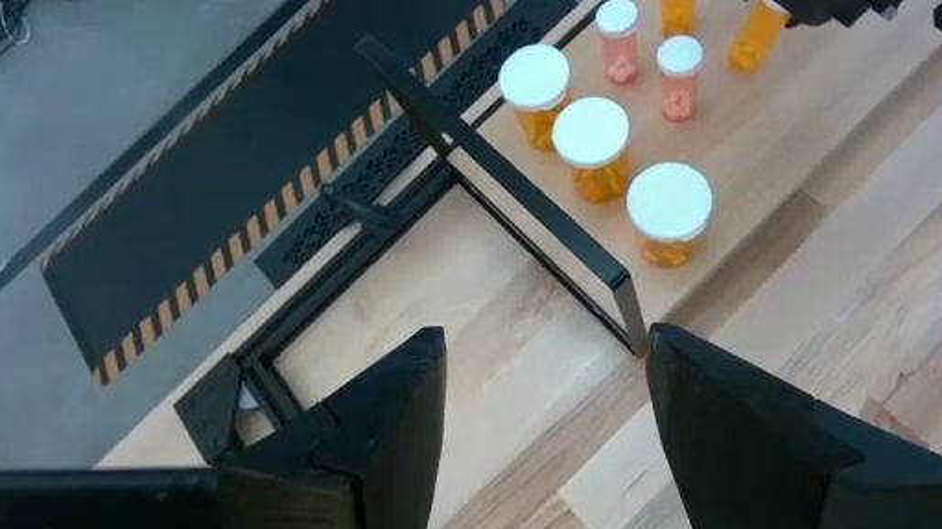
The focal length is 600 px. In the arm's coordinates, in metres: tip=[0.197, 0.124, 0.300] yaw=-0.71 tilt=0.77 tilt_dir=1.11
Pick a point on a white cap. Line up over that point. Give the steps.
White cap: at (671, 196)
Spot straight below the gripper: (618, 455)
Error right in the image ≈ 0.044 m
Error up in the image ≈ 0.127 m
Image right, in the arm's axes = (cos(yaw), sin(yaw)) = (cos(-0.71), sin(-0.71)) = (0.758, -0.652)
Image up, in the arm's axes = (-sin(yaw), cos(yaw)) = (0.652, 0.758)
Move = error right · image right + error up · image up = 0.044 · (0.758, -0.652) + 0.127 · (0.652, 0.758) = (0.116, 0.068) m
Goal = tip + move = (0.197, 0.124) + (0.116, 0.068) = (0.313, 0.192) m
Length of the move = √(0.116² + 0.068²) = 0.134 m
Lined up before moving (within 0.02 m)? 0.134 ≥ 0.02, so no
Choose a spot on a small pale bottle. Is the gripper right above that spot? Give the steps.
Small pale bottle: at (592, 120)
Spot straight below the gripper: (618, 455)
Error right in the image ≈ 0.004 m
Error up in the image ≈ 0.183 m
Image right, in the arm's axes = (cos(yaw), sin(yaw)) = (cos(-0.71), sin(-0.71)) = (0.758, -0.652)
Image up, in the arm's axes = (-sin(yaw), cos(yaw)) = (0.652, 0.758)
Move = error right · image right + error up · image up = 0.004 · (0.758, -0.652) + 0.183 · (0.652, 0.758) = (0.122, 0.136) m
Goal = tip + move = (0.197, 0.124) + (0.122, 0.136) = (0.319, 0.260) m
Length of the move = √(0.122² + 0.136²) = 0.183 m
Lined up (within 0.02 m)? 0.183 ≥ 0.02, so no
